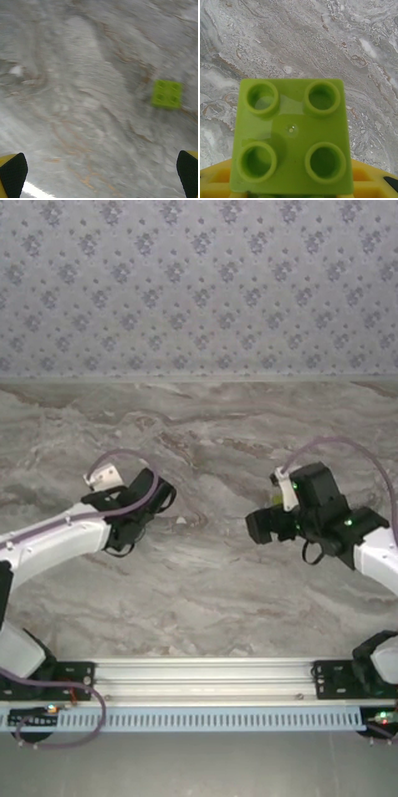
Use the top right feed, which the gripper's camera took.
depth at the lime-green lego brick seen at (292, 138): 47mm.
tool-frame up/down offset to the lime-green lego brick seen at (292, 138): Up by 41mm.
